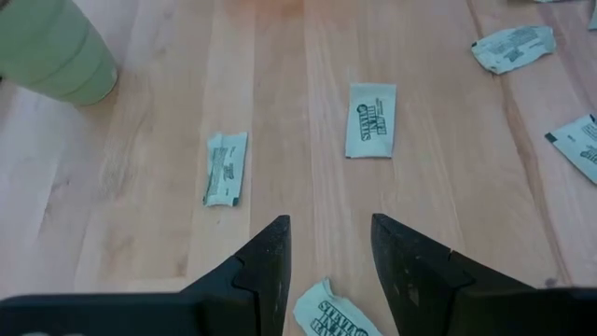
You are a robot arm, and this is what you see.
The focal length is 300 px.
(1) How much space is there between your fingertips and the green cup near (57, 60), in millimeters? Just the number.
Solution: 264
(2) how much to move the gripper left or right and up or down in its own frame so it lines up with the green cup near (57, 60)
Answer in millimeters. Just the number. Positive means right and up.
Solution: (-205, 57)
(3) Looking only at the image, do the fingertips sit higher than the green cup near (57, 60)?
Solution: no
